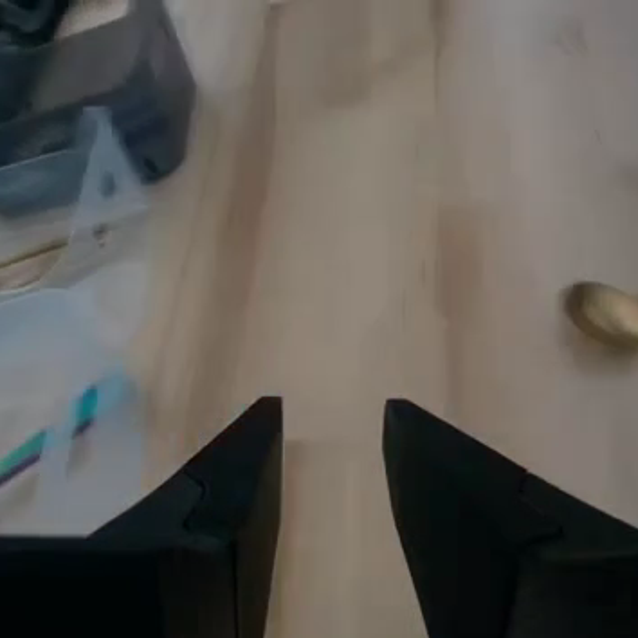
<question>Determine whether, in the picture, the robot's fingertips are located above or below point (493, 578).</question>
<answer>above</answer>
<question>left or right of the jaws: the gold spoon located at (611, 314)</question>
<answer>right</answer>
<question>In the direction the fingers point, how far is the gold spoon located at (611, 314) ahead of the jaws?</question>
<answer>14.6 cm</answer>
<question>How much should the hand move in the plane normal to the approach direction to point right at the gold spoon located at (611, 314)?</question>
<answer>13.1 cm right, 2.5 cm down</answer>
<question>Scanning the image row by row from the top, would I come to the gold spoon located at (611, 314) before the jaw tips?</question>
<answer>yes</answer>
